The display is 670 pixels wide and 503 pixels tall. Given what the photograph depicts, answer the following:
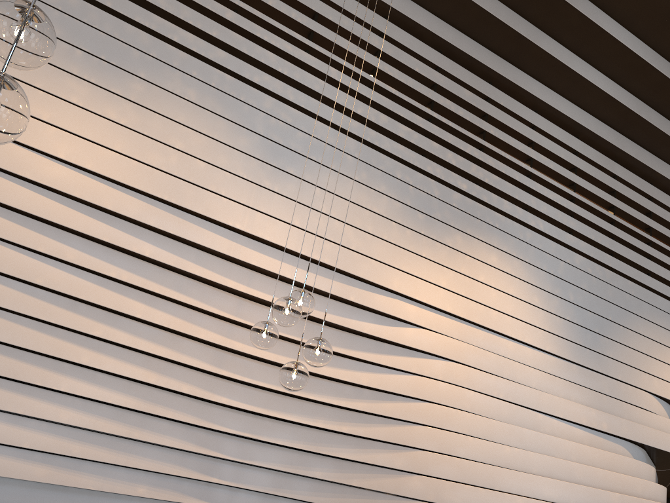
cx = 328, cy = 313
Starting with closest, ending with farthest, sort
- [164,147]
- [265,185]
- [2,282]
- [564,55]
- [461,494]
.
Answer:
[2,282], [164,147], [265,185], [461,494], [564,55]

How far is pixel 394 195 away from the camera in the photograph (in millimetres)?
4483

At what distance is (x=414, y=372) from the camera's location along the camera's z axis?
4402 millimetres

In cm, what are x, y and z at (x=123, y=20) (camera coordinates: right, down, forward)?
(-133, -190, 373)

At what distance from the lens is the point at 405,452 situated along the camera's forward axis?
4.31 meters

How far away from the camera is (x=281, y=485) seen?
4386 millimetres

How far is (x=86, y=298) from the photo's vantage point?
347 cm

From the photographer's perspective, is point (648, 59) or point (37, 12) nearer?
point (37, 12)

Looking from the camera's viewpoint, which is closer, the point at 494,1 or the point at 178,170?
the point at 178,170

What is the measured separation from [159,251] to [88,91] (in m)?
1.04

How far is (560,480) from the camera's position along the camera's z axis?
4.55 metres

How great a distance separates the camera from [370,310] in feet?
14.3

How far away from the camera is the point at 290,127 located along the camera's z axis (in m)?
4.13

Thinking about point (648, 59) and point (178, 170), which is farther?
point (648, 59)

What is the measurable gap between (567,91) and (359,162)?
8.38 feet

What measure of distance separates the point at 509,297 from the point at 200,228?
105 inches

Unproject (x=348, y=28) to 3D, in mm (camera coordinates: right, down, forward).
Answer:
(161, -2288, 4627)

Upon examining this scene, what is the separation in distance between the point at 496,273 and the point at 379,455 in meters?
1.83

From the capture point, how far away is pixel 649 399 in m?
5.61

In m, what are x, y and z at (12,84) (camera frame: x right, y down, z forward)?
(-0.70, -0.50, 1.27)

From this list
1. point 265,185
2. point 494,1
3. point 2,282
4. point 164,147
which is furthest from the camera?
point 494,1

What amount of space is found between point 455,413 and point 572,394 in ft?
4.44

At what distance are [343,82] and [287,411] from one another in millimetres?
2538
